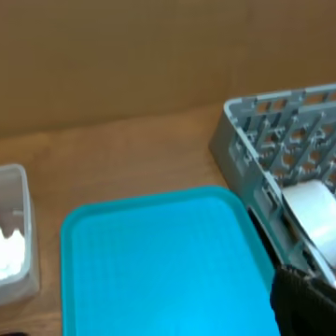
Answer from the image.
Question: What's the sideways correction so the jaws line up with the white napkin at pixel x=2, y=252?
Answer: From here, 18.2 centimeters left.

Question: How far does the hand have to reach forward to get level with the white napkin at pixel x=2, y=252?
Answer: Around 26.7 centimeters forward.

